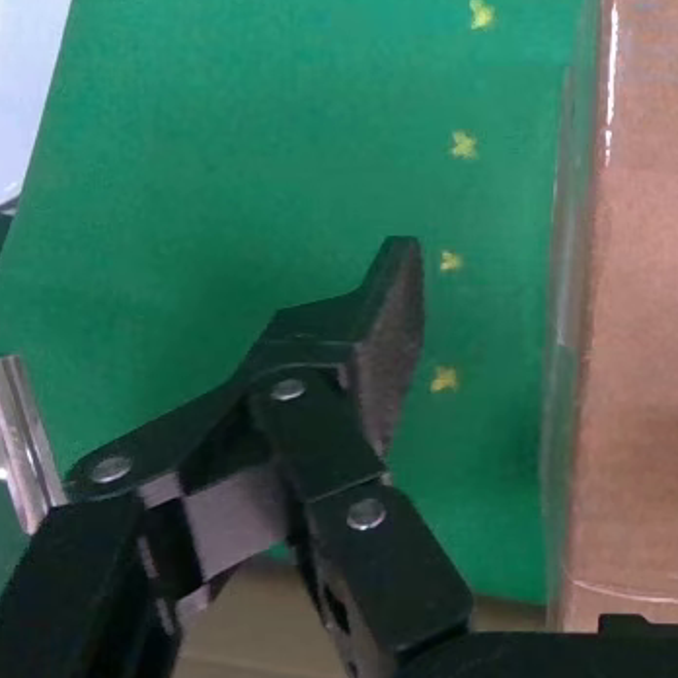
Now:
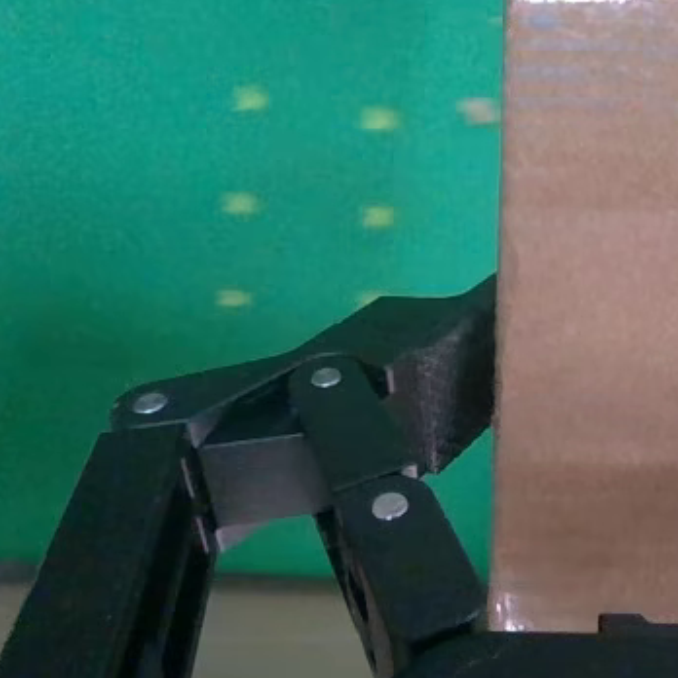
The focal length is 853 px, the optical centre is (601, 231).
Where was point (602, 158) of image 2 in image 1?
moved
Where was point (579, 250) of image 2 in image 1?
moved
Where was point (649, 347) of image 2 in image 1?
moved
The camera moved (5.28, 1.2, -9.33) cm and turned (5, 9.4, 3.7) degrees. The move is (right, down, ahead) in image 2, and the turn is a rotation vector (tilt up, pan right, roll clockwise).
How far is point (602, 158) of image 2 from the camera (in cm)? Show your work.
In image 1: it moved, so can't triangulate
Depth by eye ≈ 12.6 cm
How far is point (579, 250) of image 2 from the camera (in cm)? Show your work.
In image 1: it moved, so can't triangulate
Depth by eye ≈ 12.7 cm
